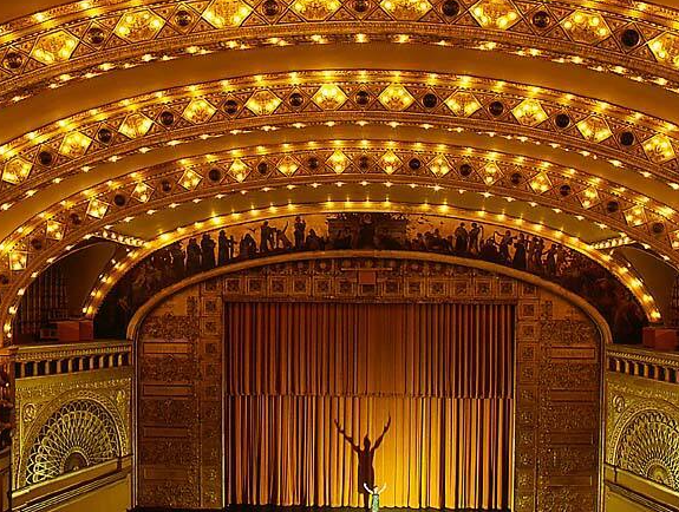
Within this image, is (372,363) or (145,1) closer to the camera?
(145,1)

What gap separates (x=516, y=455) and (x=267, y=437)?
699 centimetres

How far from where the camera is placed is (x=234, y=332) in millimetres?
22525

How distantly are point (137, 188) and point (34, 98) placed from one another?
5.01 m

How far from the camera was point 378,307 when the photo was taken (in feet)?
73.5

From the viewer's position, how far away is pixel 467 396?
22.1m

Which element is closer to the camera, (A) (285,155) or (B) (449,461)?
(A) (285,155)

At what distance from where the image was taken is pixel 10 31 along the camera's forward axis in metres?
9.34

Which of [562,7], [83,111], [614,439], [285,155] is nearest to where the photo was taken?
[562,7]

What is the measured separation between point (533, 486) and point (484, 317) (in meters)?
4.79

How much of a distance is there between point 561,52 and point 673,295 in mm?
12850

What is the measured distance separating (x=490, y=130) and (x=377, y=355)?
10579 millimetres

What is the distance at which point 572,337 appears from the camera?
21599 millimetres

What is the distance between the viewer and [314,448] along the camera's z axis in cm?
2284

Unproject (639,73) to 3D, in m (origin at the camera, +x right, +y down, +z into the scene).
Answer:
(3.65, -2.22, 9.82)

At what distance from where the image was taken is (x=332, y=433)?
2286 cm

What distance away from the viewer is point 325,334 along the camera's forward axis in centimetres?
2245

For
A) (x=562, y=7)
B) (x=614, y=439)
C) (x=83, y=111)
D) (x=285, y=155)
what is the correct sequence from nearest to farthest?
(x=562, y=7) < (x=83, y=111) < (x=285, y=155) < (x=614, y=439)

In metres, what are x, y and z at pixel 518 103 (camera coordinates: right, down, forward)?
(2.83, -2.41, 12.78)

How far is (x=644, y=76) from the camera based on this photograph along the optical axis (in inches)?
387

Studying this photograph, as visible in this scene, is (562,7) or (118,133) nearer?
(562,7)

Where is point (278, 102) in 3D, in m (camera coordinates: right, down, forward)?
(-0.99, -2.48, 13.17)

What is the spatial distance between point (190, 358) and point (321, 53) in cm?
1287
